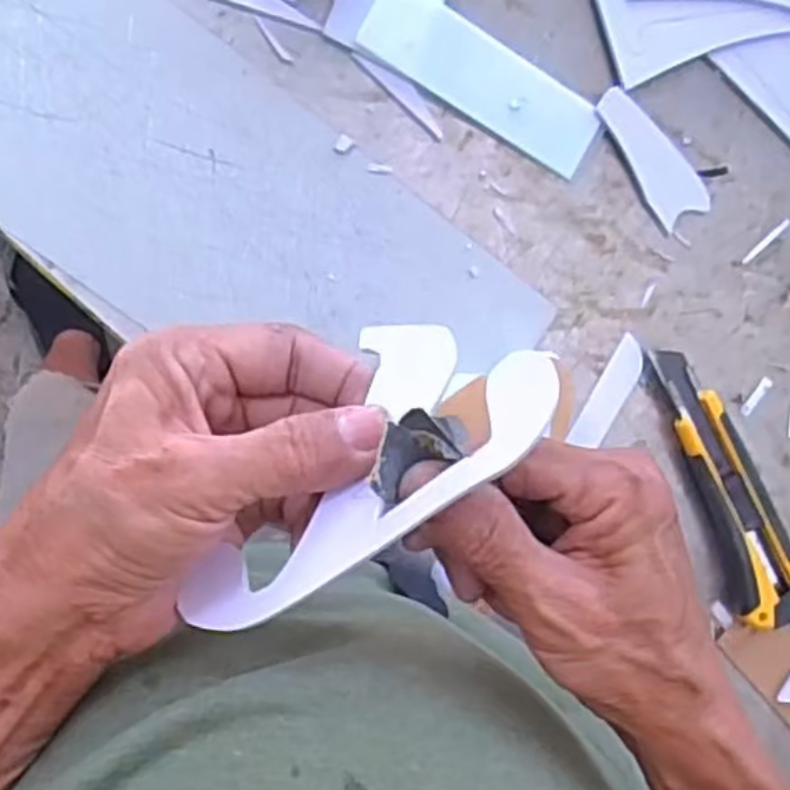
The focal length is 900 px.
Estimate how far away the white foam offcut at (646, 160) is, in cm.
48.7
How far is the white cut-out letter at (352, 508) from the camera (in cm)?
27.7
